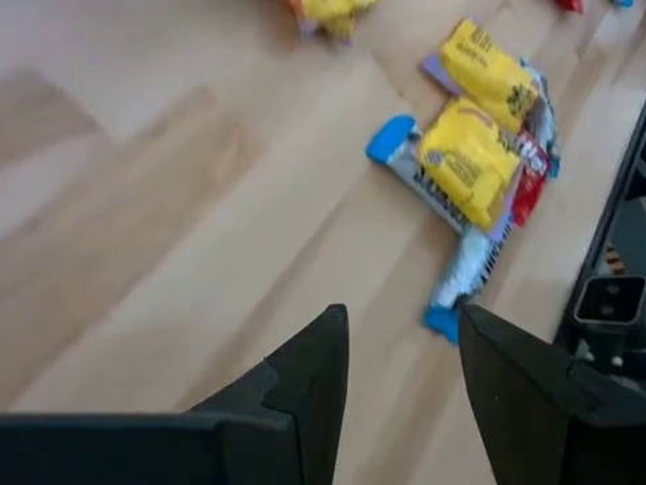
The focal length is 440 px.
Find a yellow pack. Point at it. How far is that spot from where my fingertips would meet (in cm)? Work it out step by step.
Where the fingertips would meet: at (406, 323), depth ~ 11.0 cm
Yellow pack: at (467, 156), depth ~ 24.8 cm
Ahead = object depth - fingertip depth = 24.8 - 11.0 = 13.8 cm
Right of the fingertips ~ 4.8 cm
Down from the fingertips ~ -7.0 cm
Total distance = sqrt(ahead**2 + right**2 + down**2) = sqrt(13.8**2 + 4.8**2 + (-7.0)**2) = 16.2 cm
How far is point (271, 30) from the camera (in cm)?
22.2
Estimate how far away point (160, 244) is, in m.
0.18
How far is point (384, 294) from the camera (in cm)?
23.8
